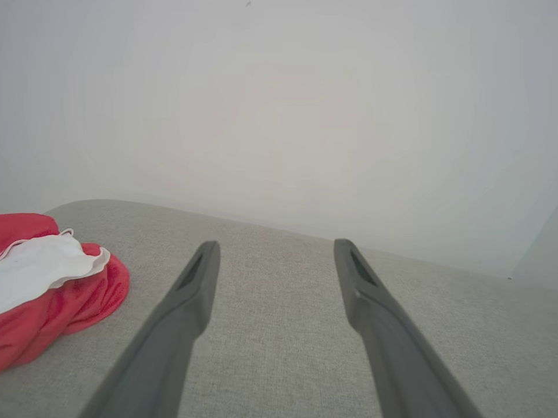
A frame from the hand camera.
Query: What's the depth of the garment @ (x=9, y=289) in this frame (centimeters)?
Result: 19.7
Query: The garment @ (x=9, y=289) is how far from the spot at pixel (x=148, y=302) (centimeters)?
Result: 10.0
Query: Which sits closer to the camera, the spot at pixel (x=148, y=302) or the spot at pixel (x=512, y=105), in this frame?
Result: spot at pixel (x=148, y=302)
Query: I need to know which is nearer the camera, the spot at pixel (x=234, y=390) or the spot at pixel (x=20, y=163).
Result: spot at pixel (x=234, y=390)
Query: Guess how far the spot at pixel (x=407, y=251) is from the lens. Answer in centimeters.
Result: 65.8
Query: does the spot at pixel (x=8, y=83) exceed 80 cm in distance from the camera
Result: no
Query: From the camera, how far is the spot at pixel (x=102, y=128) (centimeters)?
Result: 51.7
